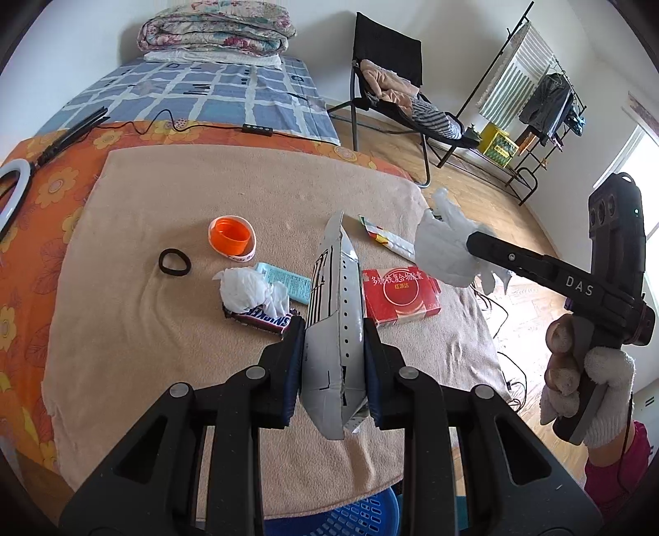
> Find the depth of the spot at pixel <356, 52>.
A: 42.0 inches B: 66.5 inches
A
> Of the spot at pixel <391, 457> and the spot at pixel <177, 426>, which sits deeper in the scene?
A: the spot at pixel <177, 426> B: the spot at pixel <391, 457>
B
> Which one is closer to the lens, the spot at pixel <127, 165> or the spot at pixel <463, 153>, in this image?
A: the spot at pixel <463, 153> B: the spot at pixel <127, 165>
B
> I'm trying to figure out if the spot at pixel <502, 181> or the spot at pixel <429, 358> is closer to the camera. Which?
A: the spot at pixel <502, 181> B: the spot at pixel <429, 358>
B
